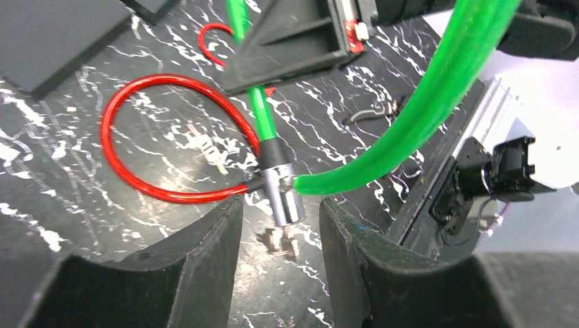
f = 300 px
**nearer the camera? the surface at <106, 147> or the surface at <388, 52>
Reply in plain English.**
The surface at <106, 147> is closer to the camera.

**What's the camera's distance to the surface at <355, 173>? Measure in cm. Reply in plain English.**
Approximately 11.2 cm.

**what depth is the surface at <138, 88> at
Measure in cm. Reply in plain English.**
38.6 cm, roughly.

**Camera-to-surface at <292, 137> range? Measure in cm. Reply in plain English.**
Its depth is about 45.3 cm.

